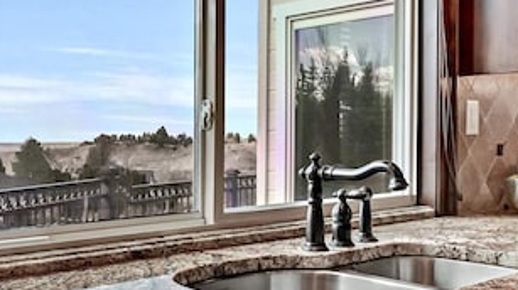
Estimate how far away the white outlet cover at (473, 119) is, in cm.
248.8
